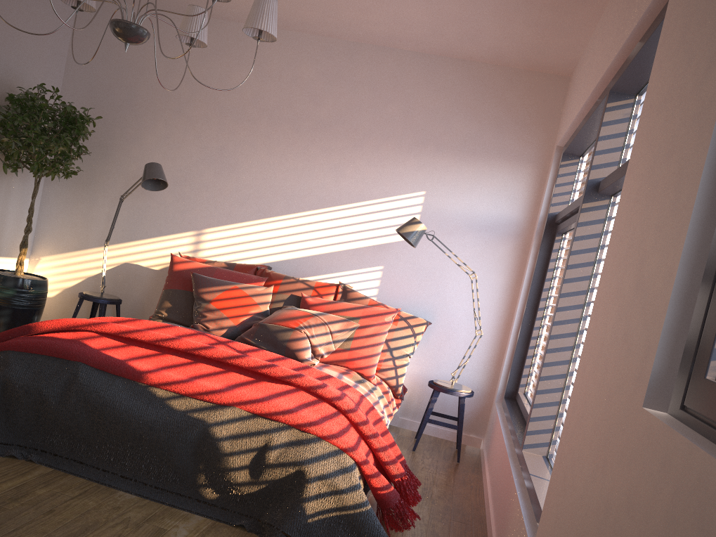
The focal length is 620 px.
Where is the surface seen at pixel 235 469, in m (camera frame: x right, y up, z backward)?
(-0.54, -0.88, -2.68)

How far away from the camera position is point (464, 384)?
483 centimetres

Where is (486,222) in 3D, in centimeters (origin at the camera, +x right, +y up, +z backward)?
(99, 35, -484)

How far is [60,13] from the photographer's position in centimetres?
530

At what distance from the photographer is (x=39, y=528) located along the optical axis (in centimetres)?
227

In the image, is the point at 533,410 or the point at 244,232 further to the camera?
the point at 244,232

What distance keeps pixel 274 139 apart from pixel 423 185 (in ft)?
4.19

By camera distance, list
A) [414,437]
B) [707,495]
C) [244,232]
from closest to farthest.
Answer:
[707,495] < [414,437] < [244,232]

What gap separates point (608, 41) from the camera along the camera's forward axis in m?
3.16

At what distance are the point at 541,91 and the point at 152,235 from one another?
11.0ft

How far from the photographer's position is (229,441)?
2.72m

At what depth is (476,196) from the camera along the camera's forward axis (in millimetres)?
4857

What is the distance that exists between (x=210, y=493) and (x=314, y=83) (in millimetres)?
3452

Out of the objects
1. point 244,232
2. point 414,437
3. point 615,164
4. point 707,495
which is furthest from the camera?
point 244,232

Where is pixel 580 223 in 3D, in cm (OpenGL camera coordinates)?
(109, 22, -306)

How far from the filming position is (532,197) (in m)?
4.78

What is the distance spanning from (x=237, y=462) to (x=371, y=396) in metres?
1.31

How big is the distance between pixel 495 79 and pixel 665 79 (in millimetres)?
3209

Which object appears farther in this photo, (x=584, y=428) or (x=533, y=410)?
(x=533, y=410)

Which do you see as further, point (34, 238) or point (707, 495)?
point (34, 238)

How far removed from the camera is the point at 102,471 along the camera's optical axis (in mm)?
2886

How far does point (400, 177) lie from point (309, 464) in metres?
2.86

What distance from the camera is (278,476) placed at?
2627 mm
